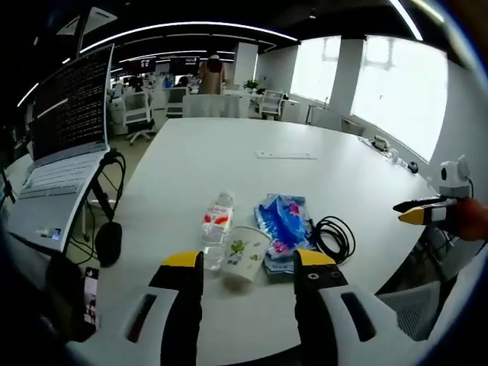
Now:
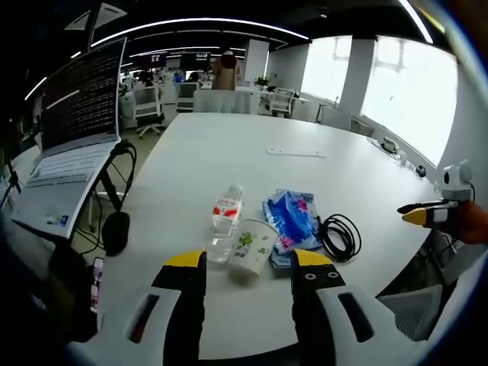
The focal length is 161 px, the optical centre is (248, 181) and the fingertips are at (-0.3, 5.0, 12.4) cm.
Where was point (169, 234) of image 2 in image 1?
[161, 243]
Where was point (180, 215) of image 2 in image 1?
[171, 223]
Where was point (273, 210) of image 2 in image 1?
[264, 216]
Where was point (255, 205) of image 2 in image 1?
[246, 211]
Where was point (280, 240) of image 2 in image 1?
[273, 245]
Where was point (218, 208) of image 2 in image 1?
[208, 216]
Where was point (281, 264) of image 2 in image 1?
[275, 270]
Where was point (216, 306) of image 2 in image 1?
[212, 313]
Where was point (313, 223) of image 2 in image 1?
[305, 226]
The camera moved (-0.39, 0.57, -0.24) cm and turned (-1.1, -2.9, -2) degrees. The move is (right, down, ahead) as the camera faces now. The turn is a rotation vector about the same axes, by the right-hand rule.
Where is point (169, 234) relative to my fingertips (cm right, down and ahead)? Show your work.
Match in image 1: (161, 243)
Lens distortion: too large to triangulate
Depth: about 27.8 cm
Right of the camera: about -15.5 cm
Down from the camera: about 10.4 cm
From the fingertips = (right, down, depth) - fingertips = (-15.5, 10.4, 27.8) - (-0.3, 5.0, 12.4) = (-15.2, 5.4, 15.4) cm
Would closing now pinch that exact spot? no
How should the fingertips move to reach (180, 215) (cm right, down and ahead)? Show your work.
Match in image 1: (171, 223)
Lens distortion: too large to triangulate
Depth: about 32.1 cm
Right of the camera: about -14.7 cm
Down from the camera: about 7.3 cm
From the fingertips = (right, down, depth) - fingertips = (-14.7, 7.3, 32.1) - (-0.3, 5.0, 12.4) = (-14.4, 2.3, 19.7) cm
Would closing now pinch that exact spot? no
